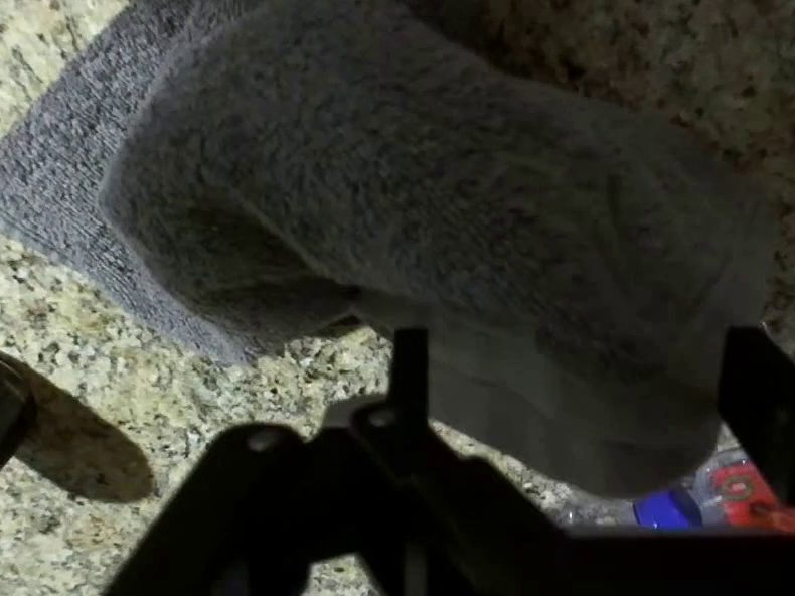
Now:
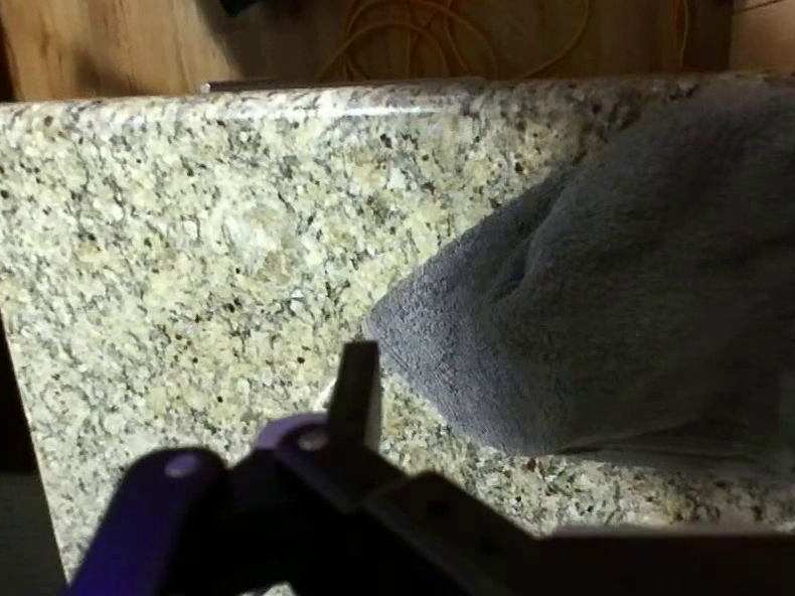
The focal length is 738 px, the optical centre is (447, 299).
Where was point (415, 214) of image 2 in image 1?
[16, 23]
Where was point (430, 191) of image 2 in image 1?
out of view
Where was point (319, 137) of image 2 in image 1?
out of view
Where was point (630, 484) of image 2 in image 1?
hidden
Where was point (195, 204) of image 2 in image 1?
out of view
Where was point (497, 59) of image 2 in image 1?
out of view
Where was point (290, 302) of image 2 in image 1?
out of view
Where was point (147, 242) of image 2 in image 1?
out of view
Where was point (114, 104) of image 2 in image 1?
out of view
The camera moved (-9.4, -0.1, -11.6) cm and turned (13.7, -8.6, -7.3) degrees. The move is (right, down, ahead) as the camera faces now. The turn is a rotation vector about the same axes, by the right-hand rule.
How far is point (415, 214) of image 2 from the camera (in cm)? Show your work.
Same point in image 1: (16, 23)
Lens distortion: small
With the camera's turn undone = (16, 23) rotated by (-13.7, 8.6, 7.3) degrees = (197, 184)
Disparity in x = 197 − 415 = -218 px
Pixels from centre = 197 − 447 = -250 px
Depth = (focal length × move right − pixels from centre × move ahead) ÷ disparity = (738 × (-9.4) − (-250) × (-11.6)) ÷ (-218) = (-6937.2 − 2900) ÷ (-218) = -9837.2 ÷ (-218) = 45.1 cm
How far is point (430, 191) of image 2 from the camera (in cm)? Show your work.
Same point in image 1: out of view, so can't triangulate
Depth by eye ≈ 44.7 cm
